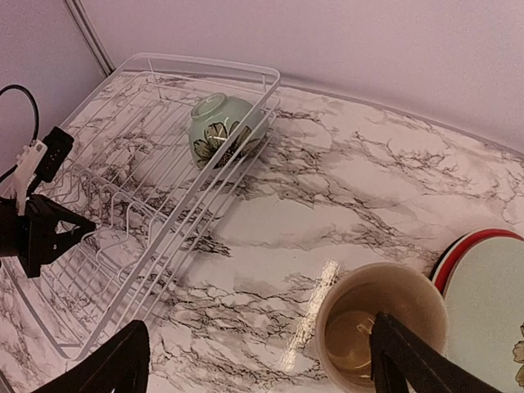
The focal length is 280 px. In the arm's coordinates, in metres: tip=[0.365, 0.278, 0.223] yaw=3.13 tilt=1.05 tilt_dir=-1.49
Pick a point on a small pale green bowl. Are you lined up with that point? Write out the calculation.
Small pale green bowl: at (217, 115)
Going straight down, the gripper lands at: (287, 351)
Offset right in the image ~ -0.067 m
Offset up in the image ~ 0.273 m
Image right, in the arm's axes = (cos(yaw), sin(yaw)) = (cos(3.13), sin(3.13)) = (-1.000, 0.012)
Image up, in the arm's axes = (-sin(yaw), cos(yaw)) = (-0.012, -1.000)
Move = offset right * image right + offset up * image up = -0.067 * (-1.000, 0.012) + 0.273 * (-0.012, -1.000) = (0.064, -0.274) m
New position = tip + move = (0.365, 0.278) + (0.064, -0.274) = (0.429, 0.004) m
Distance to move = sqrt(0.064**2 + (-0.274)**2) = 0.281 m
Lined up (within 0.02 m)? 0.281 >= 0.02, so no
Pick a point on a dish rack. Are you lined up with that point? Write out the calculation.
Dish rack: at (129, 176)
Going straight down, the gripper lands at: (287, 351)
Offset right in the image ~ -0.244 m
Offset up in the image ~ 0.262 m
Image right, in the arm's axes = (cos(yaw), sin(yaw)) = (cos(3.13), sin(3.13)) = (-1.000, 0.012)
Image up, in the arm's axes = (-sin(yaw), cos(yaw)) = (-0.012, -1.000)
Move = offset right * image right + offset up * image up = -0.244 * (-1.000, 0.012) + 0.262 * (-0.012, -1.000) = (0.241, -0.265) m
New position = tip + move = (0.365, 0.278) + (0.241, -0.265) = (0.606, 0.013) m
Distance to move = sqrt(0.241**2 + (-0.265)**2) = 0.358 m
Lined up (within 0.02 m)? 0.358 >= 0.02, so no
